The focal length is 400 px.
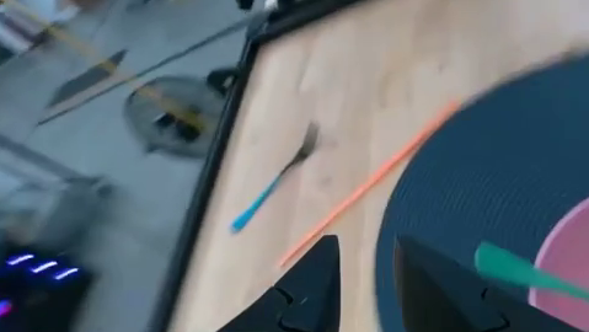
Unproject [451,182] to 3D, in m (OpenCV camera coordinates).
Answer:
(0.147, 0.016, 0.362)

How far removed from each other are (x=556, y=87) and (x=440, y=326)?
362 millimetres

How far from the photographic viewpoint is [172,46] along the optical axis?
3.630m

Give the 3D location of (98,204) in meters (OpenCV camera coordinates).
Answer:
(-1.373, 0.276, 2.907)

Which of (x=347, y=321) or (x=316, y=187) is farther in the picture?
(x=316, y=187)

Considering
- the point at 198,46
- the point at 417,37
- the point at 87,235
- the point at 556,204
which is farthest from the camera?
the point at 198,46

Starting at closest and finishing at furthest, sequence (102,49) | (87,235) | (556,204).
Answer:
(556,204)
(87,235)
(102,49)

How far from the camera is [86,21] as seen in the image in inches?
230.01

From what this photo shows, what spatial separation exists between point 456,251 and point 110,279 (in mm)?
2395

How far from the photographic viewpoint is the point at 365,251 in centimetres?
38.3

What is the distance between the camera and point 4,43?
16.860ft

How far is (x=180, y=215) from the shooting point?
2222 millimetres

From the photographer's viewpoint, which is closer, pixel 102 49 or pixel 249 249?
pixel 249 249

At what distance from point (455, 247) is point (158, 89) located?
5.409 feet

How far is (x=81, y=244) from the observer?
2.751 m

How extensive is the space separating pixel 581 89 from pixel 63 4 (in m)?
6.871

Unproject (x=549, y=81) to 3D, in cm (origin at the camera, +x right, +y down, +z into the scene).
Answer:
(23.7, -7.9, 35.3)

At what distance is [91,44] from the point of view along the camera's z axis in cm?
535.8

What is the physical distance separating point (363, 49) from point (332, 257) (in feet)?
1.649

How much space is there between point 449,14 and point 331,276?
1.606ft

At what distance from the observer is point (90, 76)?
4571 millimetres

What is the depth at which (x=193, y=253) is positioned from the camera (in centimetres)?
54.0

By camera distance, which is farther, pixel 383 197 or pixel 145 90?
pixel 145 90
